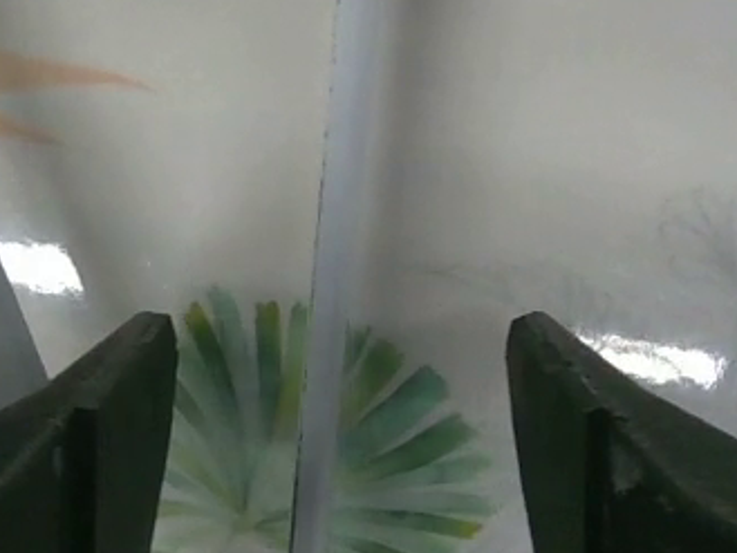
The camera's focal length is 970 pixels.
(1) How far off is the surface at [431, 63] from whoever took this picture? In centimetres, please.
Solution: 14.6 cm
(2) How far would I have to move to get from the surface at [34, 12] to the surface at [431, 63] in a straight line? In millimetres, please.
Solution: 61 mm
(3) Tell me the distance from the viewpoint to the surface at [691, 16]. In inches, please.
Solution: 5.6 in
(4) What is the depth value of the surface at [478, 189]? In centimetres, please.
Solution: 15.2 cm
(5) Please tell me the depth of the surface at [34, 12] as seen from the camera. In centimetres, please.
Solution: 14.5 cm
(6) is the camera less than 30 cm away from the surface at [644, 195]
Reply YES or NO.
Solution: YES
